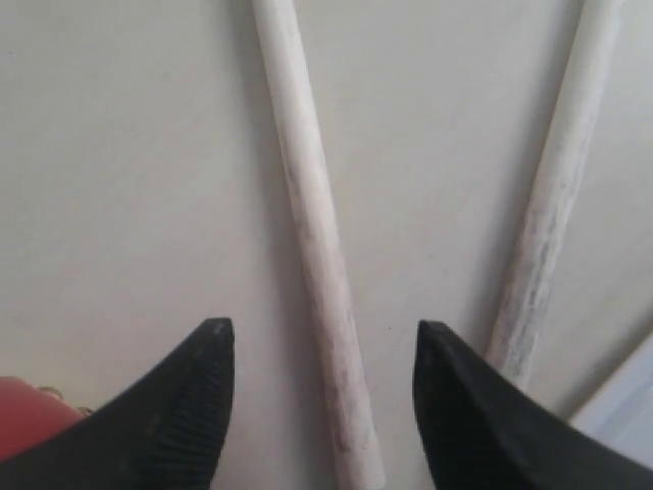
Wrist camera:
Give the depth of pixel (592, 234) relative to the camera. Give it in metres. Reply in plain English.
The depth of pixel (592, 234) is 0.179 metres.
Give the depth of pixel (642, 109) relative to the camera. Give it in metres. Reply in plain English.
The depth of pixel (642, 109) is 0.186 metres.
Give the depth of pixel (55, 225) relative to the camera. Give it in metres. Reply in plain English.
The depth of pixel (55, 225) is 0.171 metres.
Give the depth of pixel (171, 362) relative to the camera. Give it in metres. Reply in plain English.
The depth of pixel (171, 362) is 0.092 metres.
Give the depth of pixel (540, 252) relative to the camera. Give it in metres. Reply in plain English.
The depth of pixel (540, 252) is 0.171 metres.
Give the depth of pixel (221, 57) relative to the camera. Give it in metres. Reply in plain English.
The depth of pixel (221, 57) is 0.182 metres.
